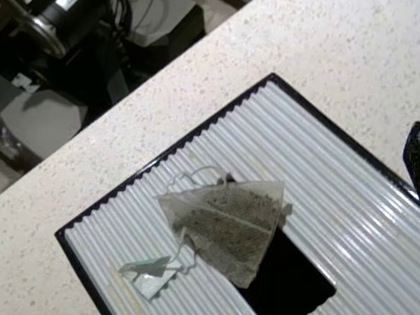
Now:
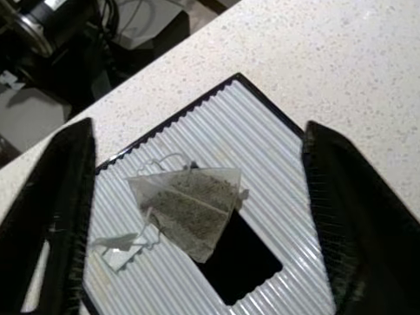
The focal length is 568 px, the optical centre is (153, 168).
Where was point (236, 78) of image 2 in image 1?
[270, 79]
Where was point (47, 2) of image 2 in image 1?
[58, 2]
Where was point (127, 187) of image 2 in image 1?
[157, 205]
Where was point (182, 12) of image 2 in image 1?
[196, 6]
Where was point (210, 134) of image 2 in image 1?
[245, 143]
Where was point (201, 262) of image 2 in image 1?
[243, 287]
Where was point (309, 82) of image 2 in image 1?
[340, 76]
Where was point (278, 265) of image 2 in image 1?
[330, 290]
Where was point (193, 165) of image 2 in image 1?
[228, 178]
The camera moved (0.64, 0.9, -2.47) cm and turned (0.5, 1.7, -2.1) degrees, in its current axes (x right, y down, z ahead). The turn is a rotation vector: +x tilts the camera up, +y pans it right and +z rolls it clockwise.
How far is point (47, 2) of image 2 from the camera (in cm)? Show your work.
In image 1: (58, 2)
Lens distortion: small
Corrected for the turn = (58, 2) rotated by (-0.5, -1.7, 2.1) degrees = (47, 3)
Disparity in y = 3 − 2 = 1 px, too small to triangulate
Depth by eye ≈ 118.8 cm
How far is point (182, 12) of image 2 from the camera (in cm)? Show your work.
In image 1: (196, 6)
Lens distortion: small
Corrected for the turn = (196, 6) rotated by (-0.5, -1.7, 2.1) degrees = (185, 13)
Disparity in x = 185 − 182 = 3 px, too small to triangulate
Depth by eye ≈ 143.3 cm
